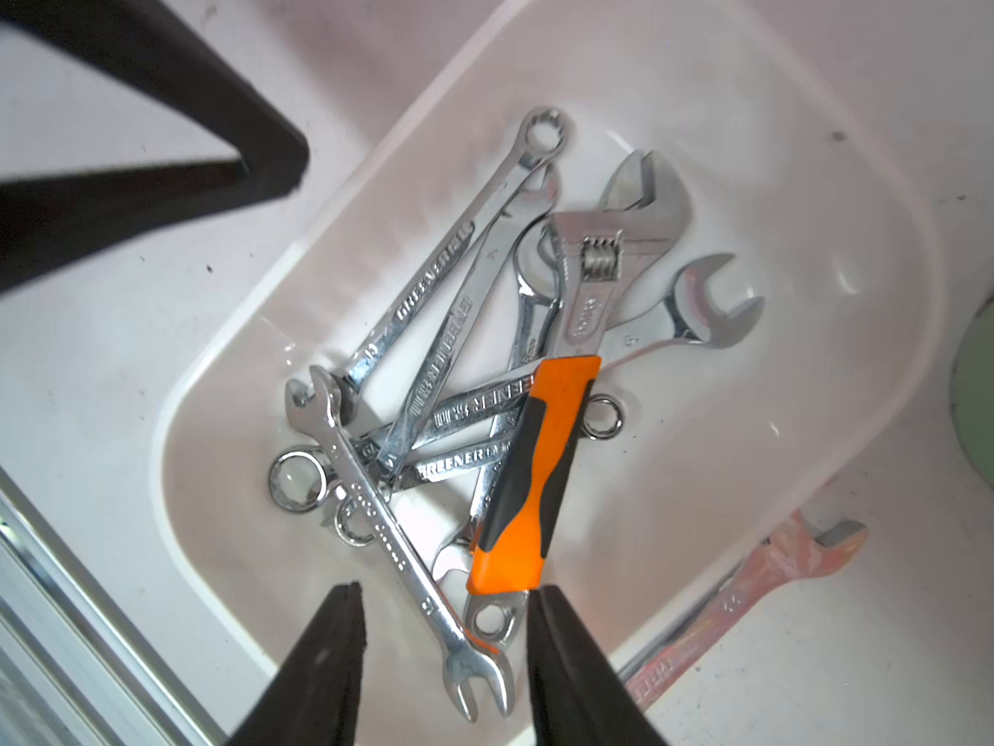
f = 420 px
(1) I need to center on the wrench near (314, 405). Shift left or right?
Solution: left
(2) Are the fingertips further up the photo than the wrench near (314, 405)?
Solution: no
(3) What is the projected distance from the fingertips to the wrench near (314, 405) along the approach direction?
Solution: ~108 millimeters
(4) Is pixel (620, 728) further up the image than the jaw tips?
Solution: no
